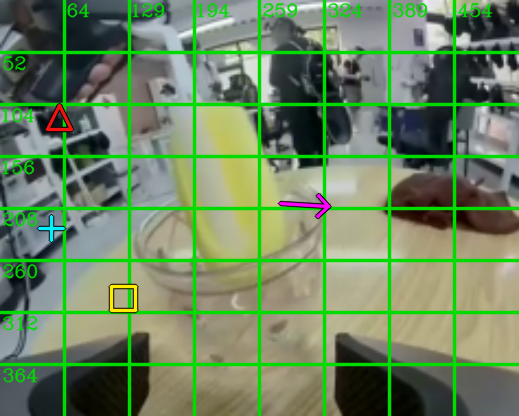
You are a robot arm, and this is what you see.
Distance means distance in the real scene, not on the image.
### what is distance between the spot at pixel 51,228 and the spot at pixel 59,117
Close to 132.6 cm.

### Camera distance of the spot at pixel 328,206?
The spot at pixel 328,206 sits about 27.4 cm away.

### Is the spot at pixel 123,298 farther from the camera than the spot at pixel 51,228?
No.

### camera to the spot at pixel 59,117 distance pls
195.6 cm or so.

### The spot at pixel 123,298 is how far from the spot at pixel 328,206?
Roughly 24.8 cm in a straight line.

